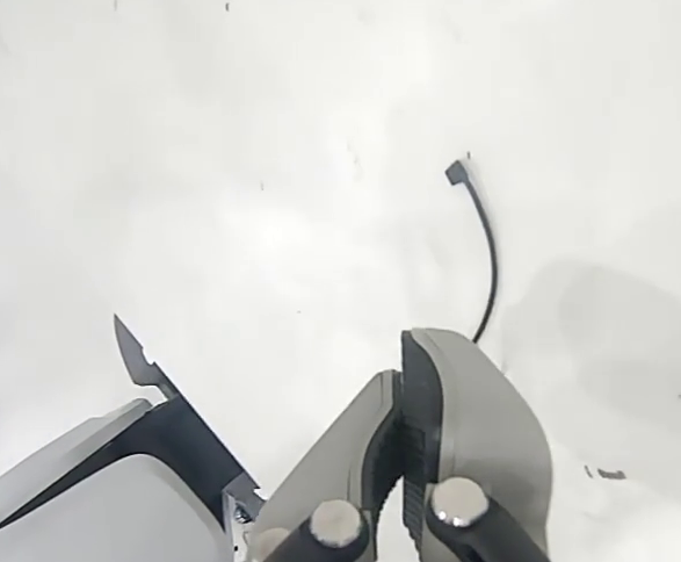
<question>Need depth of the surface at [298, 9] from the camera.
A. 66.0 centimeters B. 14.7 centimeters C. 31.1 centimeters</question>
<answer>B. 14.7 centimeters</answer>
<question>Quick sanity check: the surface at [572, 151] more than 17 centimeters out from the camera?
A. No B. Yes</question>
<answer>A. No</answer>
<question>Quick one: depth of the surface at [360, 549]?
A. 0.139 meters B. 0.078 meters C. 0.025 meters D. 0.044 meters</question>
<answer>B. 0.078 meters</answer>
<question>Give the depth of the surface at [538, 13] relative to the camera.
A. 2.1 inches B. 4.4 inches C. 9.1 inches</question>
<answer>B. 4.4 inches</answer>
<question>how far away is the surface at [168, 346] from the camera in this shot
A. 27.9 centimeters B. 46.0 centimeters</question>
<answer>A. 27.9 centimeters</answer>
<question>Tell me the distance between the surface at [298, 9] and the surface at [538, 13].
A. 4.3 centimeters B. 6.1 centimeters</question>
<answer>B. 6.1 centimeters</answer>
